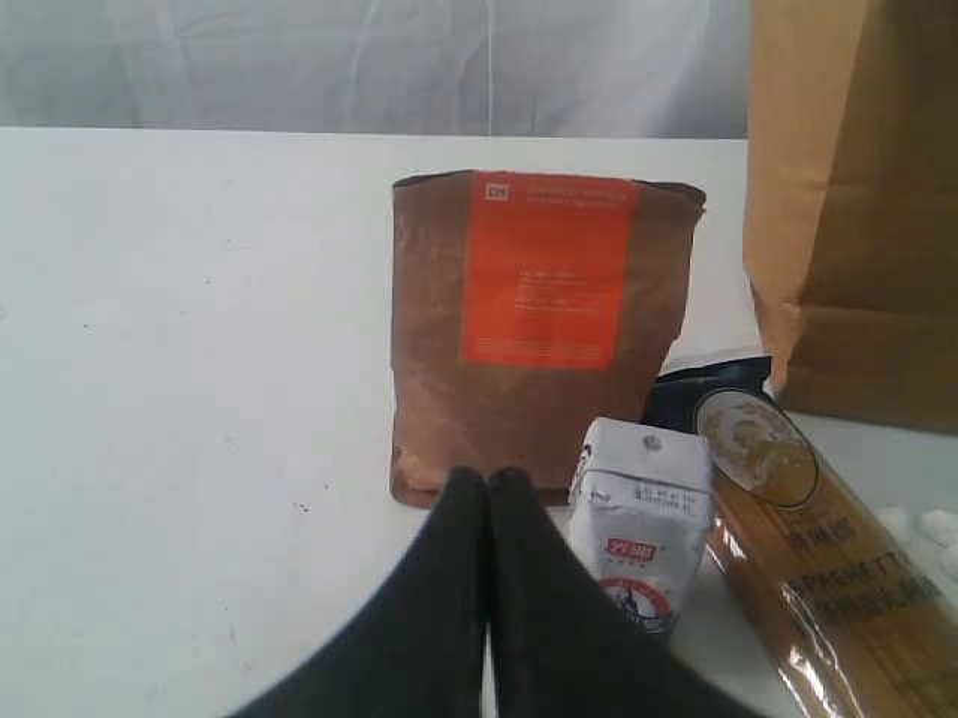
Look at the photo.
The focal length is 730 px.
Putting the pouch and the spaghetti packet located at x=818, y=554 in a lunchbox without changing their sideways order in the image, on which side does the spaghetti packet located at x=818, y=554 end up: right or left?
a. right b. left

a

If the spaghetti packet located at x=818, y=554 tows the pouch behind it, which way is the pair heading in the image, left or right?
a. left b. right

b

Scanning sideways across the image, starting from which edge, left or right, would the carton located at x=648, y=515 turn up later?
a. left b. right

a

